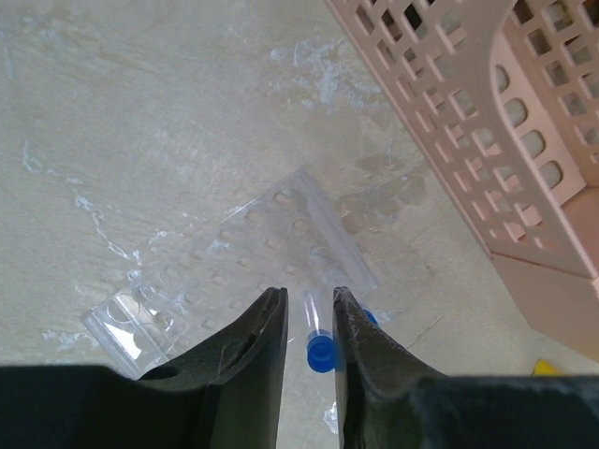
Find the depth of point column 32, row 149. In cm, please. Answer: 22.6 centimetres.
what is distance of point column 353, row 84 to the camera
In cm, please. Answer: 23.6 centimetres.
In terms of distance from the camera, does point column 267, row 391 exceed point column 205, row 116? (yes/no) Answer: No.
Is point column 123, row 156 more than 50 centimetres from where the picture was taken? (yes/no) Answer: No.
